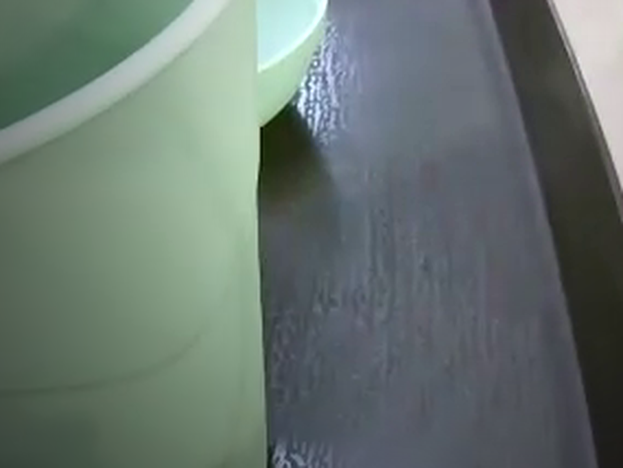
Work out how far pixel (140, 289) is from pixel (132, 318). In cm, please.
0.6 centimetres
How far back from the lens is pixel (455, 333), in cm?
24.2 centimetres
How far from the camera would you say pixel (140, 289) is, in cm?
9.9 centimetres
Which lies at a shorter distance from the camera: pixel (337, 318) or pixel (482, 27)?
pixel (337, 318)
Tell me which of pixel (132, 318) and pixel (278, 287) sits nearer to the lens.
pixel (132, 318)
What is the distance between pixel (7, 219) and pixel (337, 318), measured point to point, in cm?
17.8 centimetres
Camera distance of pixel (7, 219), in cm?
7.5 centimetres
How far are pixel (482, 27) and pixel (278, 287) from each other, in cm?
16.1 centimetres
